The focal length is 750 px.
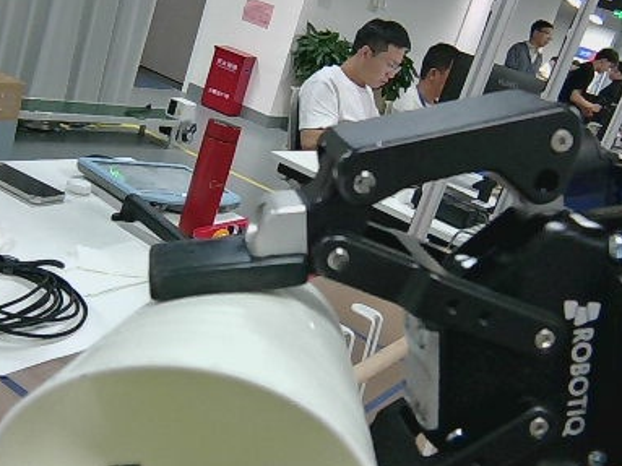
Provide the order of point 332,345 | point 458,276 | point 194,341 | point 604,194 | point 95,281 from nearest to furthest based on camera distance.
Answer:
point 194,341
point 332,345
point 458,276
point 604,194
point 95,281

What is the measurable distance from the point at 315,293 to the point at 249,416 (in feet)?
0.22

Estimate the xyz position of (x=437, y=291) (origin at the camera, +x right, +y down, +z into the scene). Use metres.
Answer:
(0.033, 0.015, 0.198)

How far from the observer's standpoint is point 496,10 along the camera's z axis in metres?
1.30

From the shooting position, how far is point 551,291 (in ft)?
0.67

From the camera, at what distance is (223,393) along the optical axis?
0.16 m

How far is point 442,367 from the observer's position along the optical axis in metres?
0.21

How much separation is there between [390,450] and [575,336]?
0.06 metres

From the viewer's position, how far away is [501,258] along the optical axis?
208 mm

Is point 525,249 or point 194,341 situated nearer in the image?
point 194,341

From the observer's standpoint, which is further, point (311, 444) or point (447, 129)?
point (447, 129)

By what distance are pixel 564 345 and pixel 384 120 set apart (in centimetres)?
7.9

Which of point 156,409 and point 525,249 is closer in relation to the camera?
point 156,409

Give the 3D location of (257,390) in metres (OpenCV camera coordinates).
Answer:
(-0.011, 0.033, 0.157)

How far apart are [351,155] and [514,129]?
0.143 feet

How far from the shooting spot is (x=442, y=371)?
0.687 ft

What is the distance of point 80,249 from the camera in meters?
1.19

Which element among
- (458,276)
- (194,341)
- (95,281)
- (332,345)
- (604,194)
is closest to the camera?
(194,341)

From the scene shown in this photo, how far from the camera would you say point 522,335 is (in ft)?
0.67

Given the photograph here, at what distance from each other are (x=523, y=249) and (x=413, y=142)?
0.144ft

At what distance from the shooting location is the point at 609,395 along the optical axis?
21.1 centimetres

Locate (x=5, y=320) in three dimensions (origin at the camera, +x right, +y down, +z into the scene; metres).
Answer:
(-0.370, 0.106, 0.905)

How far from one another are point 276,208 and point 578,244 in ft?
0.27
